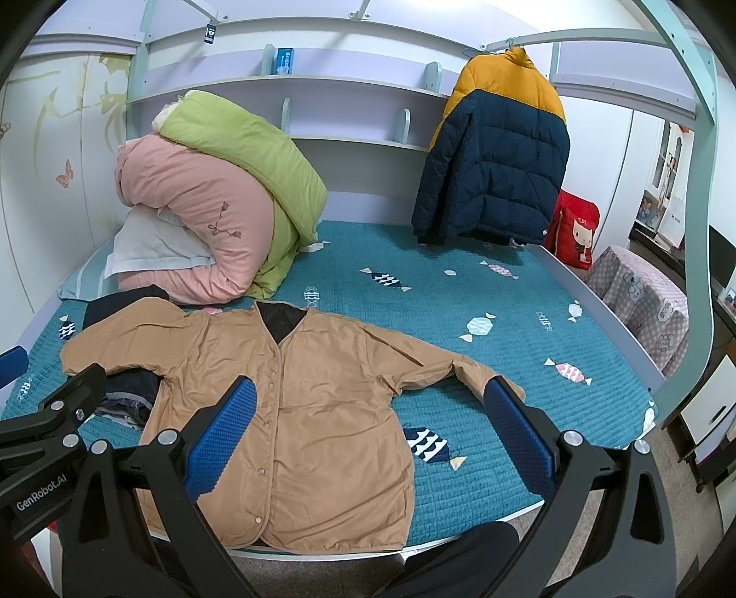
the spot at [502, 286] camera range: 0.993 m
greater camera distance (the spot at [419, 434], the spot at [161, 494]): the spot at [419, 434]
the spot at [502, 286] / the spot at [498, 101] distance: 0.681 m
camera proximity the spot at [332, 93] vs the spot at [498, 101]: the spot at [498, 101]
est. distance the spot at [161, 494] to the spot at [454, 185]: 0.986 m
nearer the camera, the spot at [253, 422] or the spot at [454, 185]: the spot at [253, 422]
